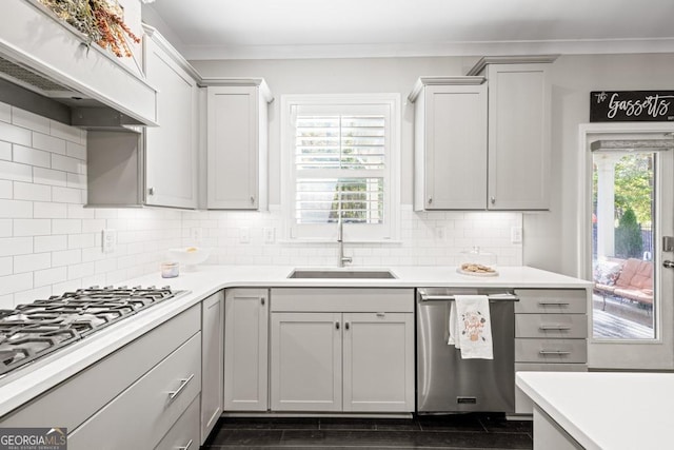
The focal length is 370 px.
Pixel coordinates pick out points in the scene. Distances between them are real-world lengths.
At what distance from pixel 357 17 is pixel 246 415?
2827 millimetres

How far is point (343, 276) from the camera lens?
294 cm

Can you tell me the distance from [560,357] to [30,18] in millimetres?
2970

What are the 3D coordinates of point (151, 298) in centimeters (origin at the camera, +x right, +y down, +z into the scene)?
(-84, 33, 166)

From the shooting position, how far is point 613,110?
118 inches

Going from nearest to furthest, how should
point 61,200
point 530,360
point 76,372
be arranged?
point 76,372 → point 61,200 → point 530,360

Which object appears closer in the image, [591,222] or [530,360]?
[530,360]

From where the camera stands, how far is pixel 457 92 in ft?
8.78

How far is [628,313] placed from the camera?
3.04 meters

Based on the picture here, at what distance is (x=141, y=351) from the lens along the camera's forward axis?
1.34m

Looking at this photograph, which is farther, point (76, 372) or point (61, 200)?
point (61, 200)

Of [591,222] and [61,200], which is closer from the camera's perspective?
[61,200]

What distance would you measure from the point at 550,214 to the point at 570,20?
4.78ft

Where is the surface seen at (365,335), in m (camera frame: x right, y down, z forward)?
(0.18, 0.70, 2.32)

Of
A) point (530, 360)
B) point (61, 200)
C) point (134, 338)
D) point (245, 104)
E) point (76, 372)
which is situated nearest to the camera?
point (76, 372)

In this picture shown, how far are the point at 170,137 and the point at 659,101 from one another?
147 inches

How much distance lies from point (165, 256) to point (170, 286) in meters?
0.79

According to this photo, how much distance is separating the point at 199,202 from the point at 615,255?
3.37m

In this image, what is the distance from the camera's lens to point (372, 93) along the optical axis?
10.0ft

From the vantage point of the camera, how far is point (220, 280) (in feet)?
7.61

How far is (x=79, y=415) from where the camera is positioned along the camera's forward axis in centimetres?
102

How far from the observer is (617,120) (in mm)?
2988

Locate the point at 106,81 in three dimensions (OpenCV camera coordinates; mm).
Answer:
(-866, -539, 1380)
